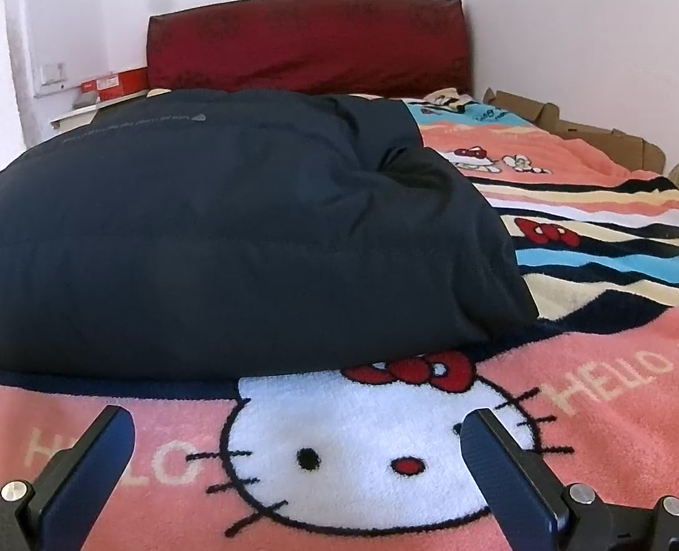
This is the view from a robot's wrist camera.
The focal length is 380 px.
1. I'm trying to figure out if the surface at <453, 115> or the surface at <322, 494> is closer to the camera. Which?
[A] the surface at <322, 494>
[B] the surface at <453, 115>
[A]
2. For this image, determine the depth of the surface at <409, 499>.
[A] 0.04 metres
[B] 0.23 metres
[C] 0.07 metres
[D] 0.13 metres
[D]
3. How far away from the viewer does the surface at <161, 7> sit?
[A] 0.78 metres
[B] 1.37 metres
[C] 2.44 metres
[B]
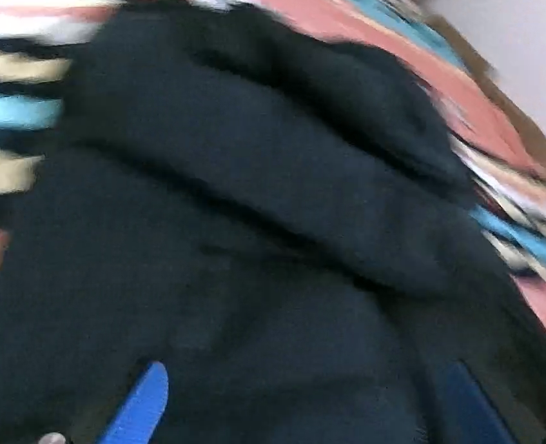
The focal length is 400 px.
4. I'm trying to figure out if the surface at <33, 9> or the surface at <508, 123> is closer to the camera. Which?
[A] the surface at <508, 123>
[B] the surface at <33, 9>
[B]
5. For this image, determine the depth of the surface at <324, 330>.
[A] 0.11 metres
[B] 0.23 metres
[C] 0.49 metres
[D] 0.05 metres
[B]
6. How far away from the viewer does the surface at <285, 361> sit?
[A] 0.42 metres
[B] 0.20 metres
[B]
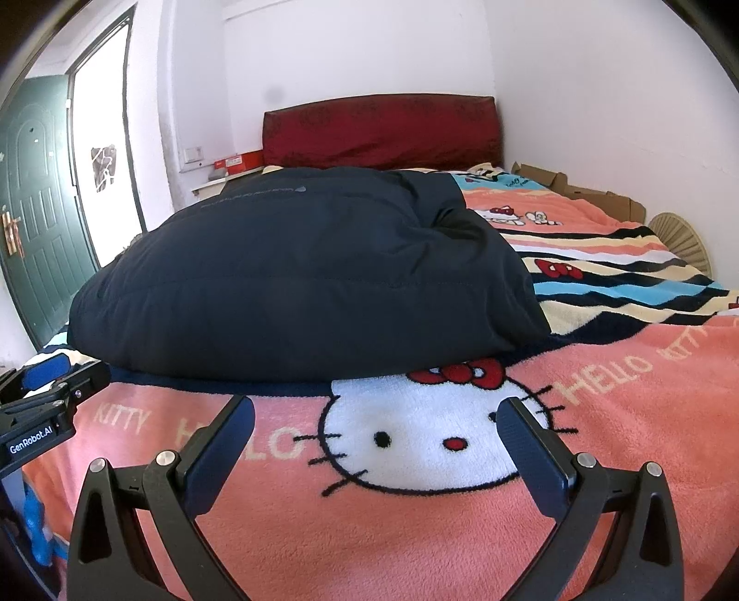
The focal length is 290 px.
7. I'm trying to figure out if the surface at <349, 131> or the surface at <390, 362> is closer to the camera. Which?
[A] the surface at <349, 131>
[B] the surface at <390, 362>
[B]
8. For this image, determine the depth of the surface at <312, 424>.
[A] 0.26 metres
[B] 0.39 metres
[C] 0.58 metres
[D] 0.17 metres
[D]
9. How far away from the viewer does the surface at <420, 85> sit?
[A] 2.20 metres
[B] 1.33 metres
[C] 0.80 metres
[D] 3.65 metres
[B]
